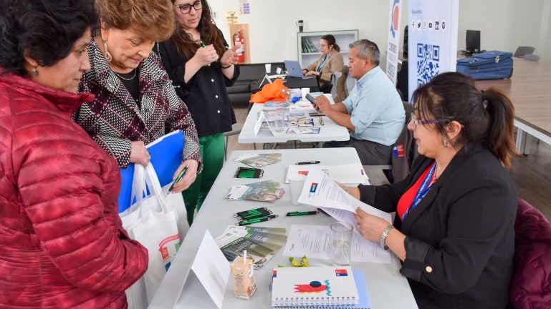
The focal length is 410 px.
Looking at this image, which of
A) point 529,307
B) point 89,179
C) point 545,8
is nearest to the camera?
point 89,179

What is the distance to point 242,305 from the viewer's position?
114 centimetres

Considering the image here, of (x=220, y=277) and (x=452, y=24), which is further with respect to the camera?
(x=452, y=24)

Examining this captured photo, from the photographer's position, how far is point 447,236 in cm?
123

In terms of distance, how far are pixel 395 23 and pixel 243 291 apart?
3.44 meters

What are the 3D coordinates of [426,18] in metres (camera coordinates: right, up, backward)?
(0.99, 0.89, -2.72)

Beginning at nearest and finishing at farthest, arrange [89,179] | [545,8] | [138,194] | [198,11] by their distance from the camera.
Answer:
[89,179], [138,194], [198,11], [545,8]

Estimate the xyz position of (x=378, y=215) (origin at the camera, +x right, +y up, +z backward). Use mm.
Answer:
(391, -232, -1570)

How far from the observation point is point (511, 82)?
160 inches

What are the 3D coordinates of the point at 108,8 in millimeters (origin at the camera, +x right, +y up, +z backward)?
(-523, 459, -1297)

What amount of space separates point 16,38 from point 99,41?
62 cm

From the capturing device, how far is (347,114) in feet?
10.4

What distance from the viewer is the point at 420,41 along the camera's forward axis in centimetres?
288

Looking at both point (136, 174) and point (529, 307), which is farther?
point (136, 174)

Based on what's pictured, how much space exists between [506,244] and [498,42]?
742cm

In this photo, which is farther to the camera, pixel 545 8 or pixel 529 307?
pixel 545 8

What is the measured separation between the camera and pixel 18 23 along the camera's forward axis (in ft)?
2.62

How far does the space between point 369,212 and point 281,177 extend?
1.83ft

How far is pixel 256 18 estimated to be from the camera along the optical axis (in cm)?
770

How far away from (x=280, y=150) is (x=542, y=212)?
86.6 inches

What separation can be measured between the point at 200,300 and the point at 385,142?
7.29 ft

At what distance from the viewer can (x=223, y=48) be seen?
8.06 ft

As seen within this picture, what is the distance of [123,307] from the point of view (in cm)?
115
